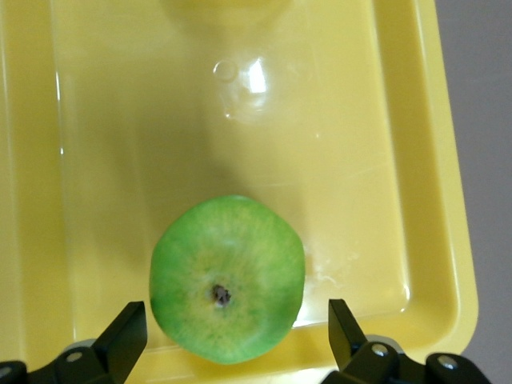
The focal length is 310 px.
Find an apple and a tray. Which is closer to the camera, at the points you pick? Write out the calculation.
Apple: at (226, 275), depth ~ 12.2 cm
Tray: at (145, 108), depth ~ 19.4 cm
Compare the depths: 12.2 < 19.4
Closer to the camera: apple
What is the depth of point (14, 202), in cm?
16.2
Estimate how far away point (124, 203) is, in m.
0.189
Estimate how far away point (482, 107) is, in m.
0.220
